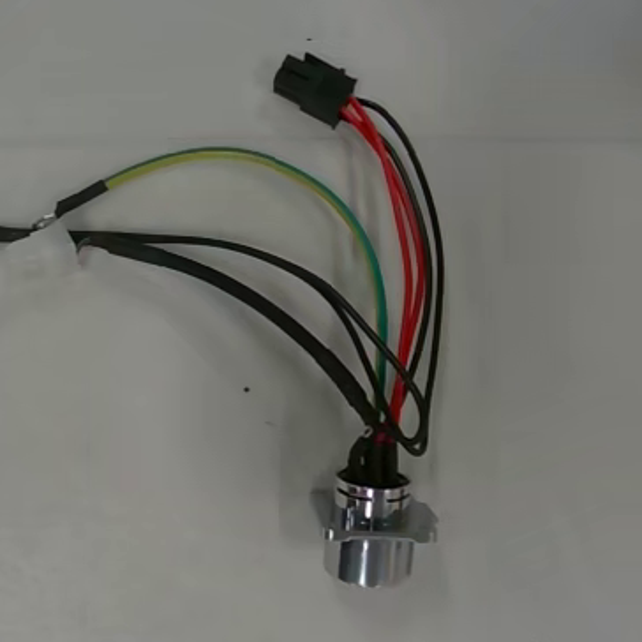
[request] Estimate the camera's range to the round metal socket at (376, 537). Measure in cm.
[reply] Approx. 19.4 centimetres
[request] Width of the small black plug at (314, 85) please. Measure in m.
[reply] Approx. 0.016 metres
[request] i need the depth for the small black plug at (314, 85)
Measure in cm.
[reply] Approx. 22.3 centimetres
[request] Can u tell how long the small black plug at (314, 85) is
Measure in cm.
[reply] Approx. 2.5 centimetres
